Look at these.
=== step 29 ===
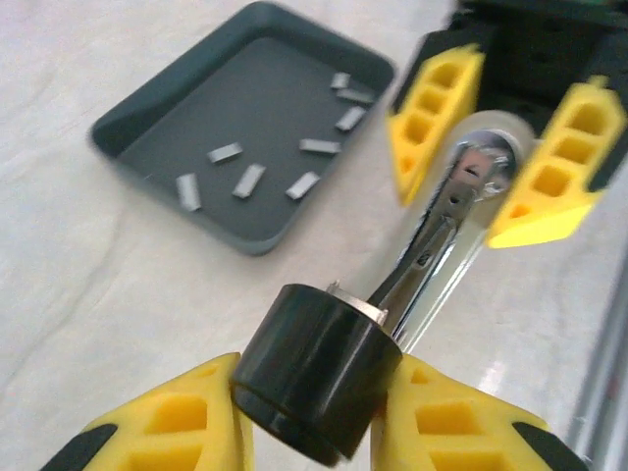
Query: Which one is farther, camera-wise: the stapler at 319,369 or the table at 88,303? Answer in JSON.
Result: {"estimate": "table"}
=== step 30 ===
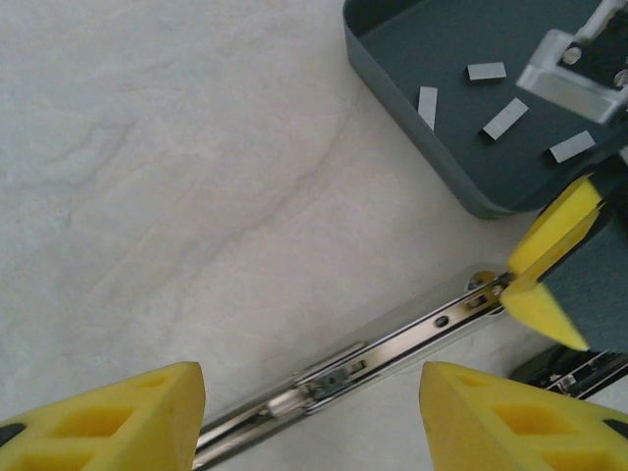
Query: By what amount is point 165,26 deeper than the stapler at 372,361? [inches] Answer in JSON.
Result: {"estimate_in": 2.8}
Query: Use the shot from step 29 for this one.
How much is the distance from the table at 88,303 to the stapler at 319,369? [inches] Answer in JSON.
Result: {"estimate_in": 11.2}
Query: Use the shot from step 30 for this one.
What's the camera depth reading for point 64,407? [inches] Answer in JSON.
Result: {"estimate_in": 2.7}
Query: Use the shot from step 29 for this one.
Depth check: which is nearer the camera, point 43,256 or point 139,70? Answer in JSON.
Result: {"estimate": "point 43,256"}
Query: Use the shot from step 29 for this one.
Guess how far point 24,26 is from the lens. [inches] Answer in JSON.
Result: {"estimate_in": 16.4}
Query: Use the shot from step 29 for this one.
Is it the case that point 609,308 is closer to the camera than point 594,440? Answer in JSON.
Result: {"estimate": false}
